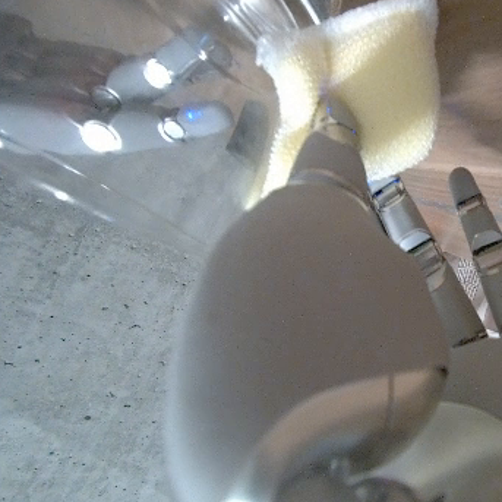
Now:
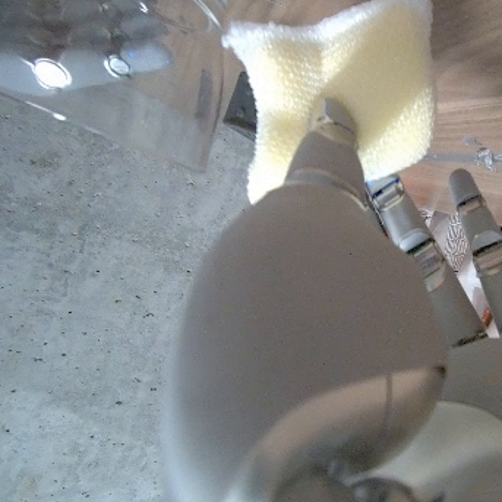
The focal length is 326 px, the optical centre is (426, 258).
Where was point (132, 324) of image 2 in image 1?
[115, 334]
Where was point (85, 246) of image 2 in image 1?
[80, 248]
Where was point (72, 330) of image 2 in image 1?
[51, 334]
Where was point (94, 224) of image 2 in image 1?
[93, 227]
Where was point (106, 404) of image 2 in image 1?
[73, 418]
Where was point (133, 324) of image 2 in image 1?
[117, 334]
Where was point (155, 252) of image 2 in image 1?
[152, 261]
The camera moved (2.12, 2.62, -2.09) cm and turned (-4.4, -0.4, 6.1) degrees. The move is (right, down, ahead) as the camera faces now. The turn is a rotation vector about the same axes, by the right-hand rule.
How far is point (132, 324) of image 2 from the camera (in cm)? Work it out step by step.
Match in image 1: (115, 334)
Lens distortion: small, but non-square pixels can throw off triangulation
Depth by eye: about 67.5 cm
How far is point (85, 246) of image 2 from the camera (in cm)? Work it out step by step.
Match in image 1: (80, 248)
Lens distortion: small
Without the rotation = (80, 248) rotated by (4.4, 0.4, -6.1) degrees = (84, 260)
Parallax in y = 260 - 246 = 14 px
Pixels from centre = 260 - 258 = 2 px
Depth = (focal length * move down - pixels from centre * move ahead) / parallax = (326 * 2.62 - 2 * (-2.09)) / 14 = (854.12 - (-4.18)) / 14 = 858.3 / 14 = 61.3 cm
